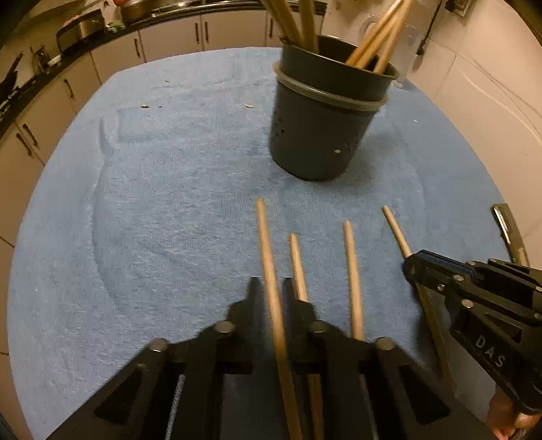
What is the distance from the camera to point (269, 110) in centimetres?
22.1

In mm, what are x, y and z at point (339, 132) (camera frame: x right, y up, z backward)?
(44, 57, -128)

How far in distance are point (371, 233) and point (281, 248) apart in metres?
0.07

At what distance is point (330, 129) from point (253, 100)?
0.15 m

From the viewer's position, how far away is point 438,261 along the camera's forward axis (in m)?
0.12

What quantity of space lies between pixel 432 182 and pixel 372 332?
18.0cm

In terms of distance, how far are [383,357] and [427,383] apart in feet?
0.07

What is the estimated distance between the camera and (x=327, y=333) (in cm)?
7.4

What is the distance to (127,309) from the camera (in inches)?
4.38

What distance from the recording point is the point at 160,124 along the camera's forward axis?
20.3 cm

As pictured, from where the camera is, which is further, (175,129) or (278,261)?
(175,129)

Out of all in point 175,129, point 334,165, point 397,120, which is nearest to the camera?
point 334,165

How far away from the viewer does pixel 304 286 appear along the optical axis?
12.9 cm

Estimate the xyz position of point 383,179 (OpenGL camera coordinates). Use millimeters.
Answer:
(106, 39, -183)

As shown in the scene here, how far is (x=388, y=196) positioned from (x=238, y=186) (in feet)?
0.42

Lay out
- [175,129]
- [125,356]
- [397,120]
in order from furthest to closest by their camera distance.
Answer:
[397,120] > [175,129] > [125,356]

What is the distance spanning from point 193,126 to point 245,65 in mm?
188

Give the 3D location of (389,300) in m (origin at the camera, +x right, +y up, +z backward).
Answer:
(0.082, -0.055, -0.128)

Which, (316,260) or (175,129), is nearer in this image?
(316,260)

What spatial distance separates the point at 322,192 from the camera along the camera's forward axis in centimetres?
16.8

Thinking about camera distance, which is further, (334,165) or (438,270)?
(334,165)

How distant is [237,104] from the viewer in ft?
0.73

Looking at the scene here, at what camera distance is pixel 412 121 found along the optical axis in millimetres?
257
